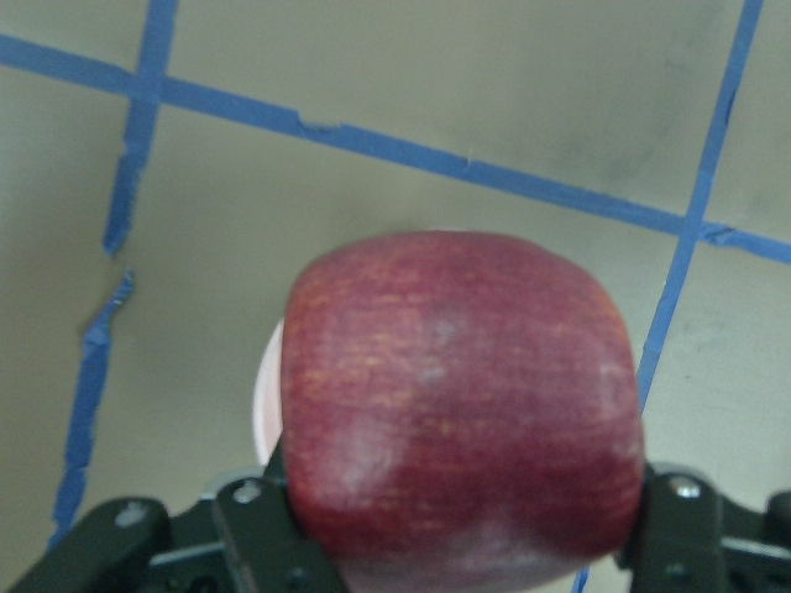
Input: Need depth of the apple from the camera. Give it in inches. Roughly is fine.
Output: 4 inches
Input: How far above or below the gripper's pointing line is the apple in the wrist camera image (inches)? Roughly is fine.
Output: Up 1 inch
